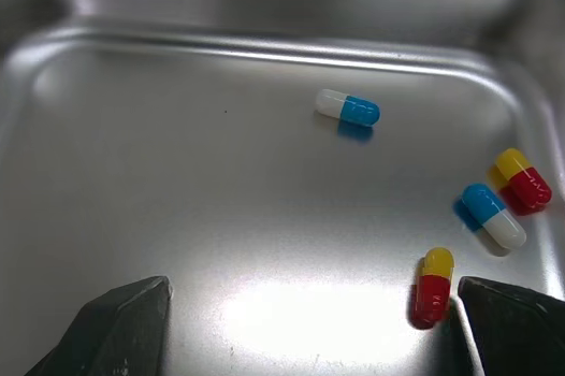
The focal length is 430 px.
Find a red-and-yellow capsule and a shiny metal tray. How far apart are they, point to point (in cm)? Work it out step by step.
Red-and-yellow capsule: at (527, 183), depth ~ 11.6 cm
Shiny metal tray: at (133, 150), depth ~ 12.2 cm
Gap in the image plane ~ 11.1 cm
Depth gap = 12.2 - 11.6 = 0.6 cm
Total distance = sqrt(gap in the image plane**2 + depth gap**2) = sqrt(11.1**2 + 0.6**2) = 11.1 cm
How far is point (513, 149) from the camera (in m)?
0.12
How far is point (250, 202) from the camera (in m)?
0.12
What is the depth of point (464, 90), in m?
0.14
